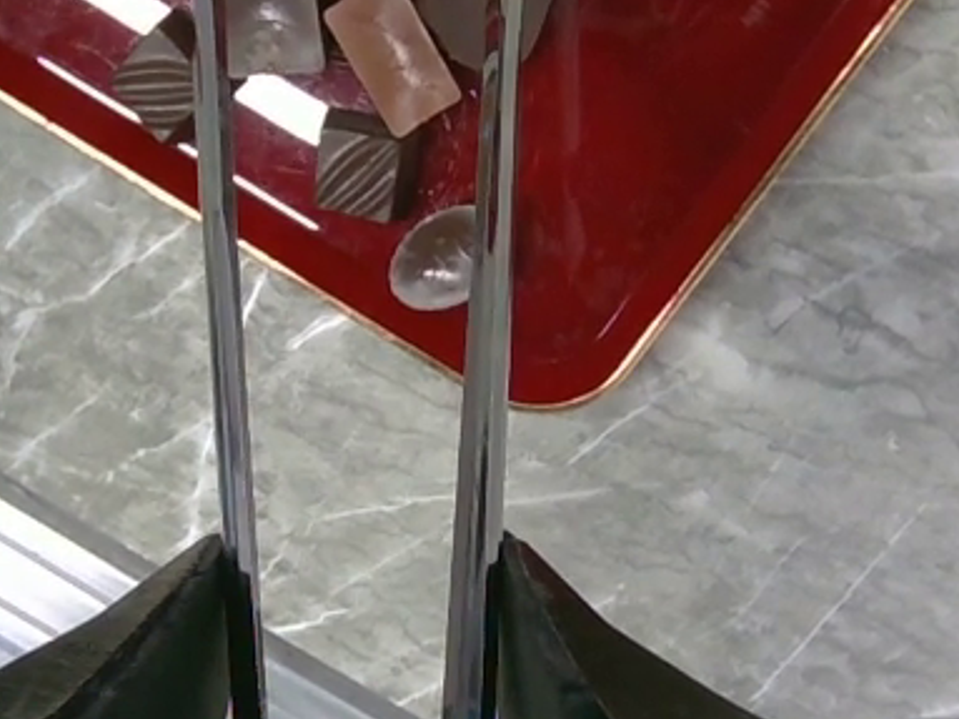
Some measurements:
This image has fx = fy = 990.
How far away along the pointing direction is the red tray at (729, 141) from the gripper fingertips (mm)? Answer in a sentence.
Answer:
The remaining forward travel before the fingers are even with the red tray at (729, 141) is 142 millimetres.
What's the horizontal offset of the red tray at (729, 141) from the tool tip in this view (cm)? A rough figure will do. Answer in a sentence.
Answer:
Lining my fingers up with the red tray at (729, 141) takes a sideways move of 9 centimetres right.
